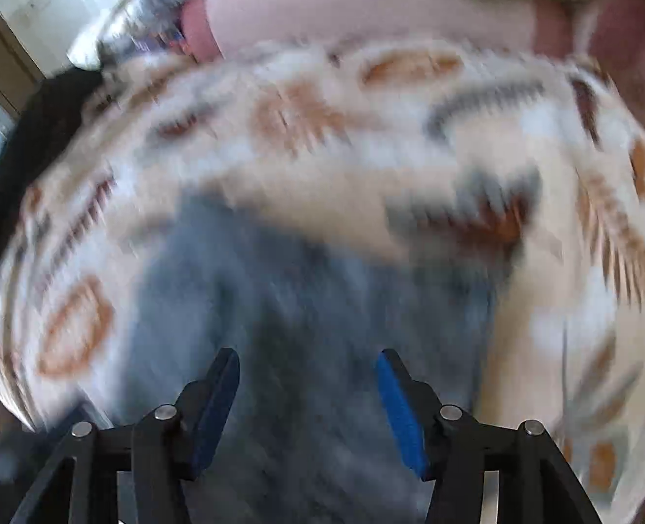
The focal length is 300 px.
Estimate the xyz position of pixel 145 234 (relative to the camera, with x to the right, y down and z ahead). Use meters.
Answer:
(-0.183, -0.030, 0.272)

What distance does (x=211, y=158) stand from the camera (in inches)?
12.06

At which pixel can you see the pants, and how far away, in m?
[300,302], 0.159 m

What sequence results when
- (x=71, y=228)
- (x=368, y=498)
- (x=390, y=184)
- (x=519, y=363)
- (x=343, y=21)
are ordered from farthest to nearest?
1. (x=343, y=21)
2. (x=71, y=228)
3. (x=390, y=184)
4. (x=519, y=363)
5. (x=368, y=498)

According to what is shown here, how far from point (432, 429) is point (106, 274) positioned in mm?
321

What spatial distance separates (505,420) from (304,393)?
0.13 meters

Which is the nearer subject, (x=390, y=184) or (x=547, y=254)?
(x=547, y=254)

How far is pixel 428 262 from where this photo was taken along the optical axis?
20.8 centimetres

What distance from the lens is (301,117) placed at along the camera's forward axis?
1.011 feet

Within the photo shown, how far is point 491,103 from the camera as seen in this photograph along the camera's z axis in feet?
0.90

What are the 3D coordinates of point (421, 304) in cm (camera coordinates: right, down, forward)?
(5.3, 2.2, 15.1)

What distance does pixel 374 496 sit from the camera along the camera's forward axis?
12.3 cm

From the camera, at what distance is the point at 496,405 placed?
0.497ft

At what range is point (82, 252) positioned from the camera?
11.19 inches

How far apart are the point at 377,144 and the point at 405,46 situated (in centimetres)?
26.3

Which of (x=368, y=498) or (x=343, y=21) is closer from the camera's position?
(x=368, y=498)

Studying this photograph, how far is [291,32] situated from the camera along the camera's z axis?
440mm

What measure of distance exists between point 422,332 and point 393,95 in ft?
0.92
